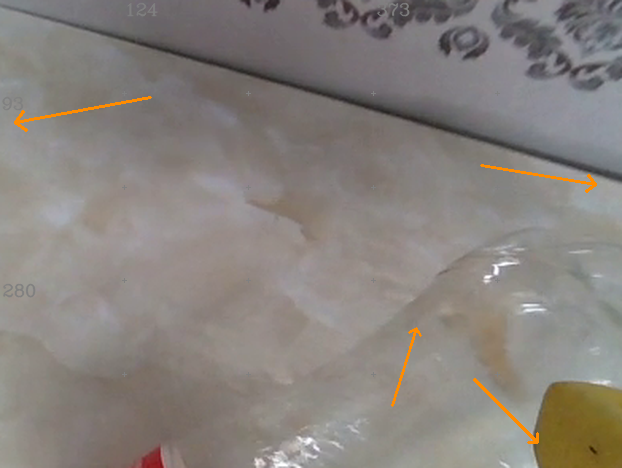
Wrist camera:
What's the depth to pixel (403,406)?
19.2 centimetres
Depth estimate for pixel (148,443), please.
18.2 centimetres
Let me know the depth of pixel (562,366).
20.0 centimetres
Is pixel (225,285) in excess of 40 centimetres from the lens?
no
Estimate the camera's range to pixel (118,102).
20.8 centimetres
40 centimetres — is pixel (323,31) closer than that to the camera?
yes
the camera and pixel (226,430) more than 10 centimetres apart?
yes
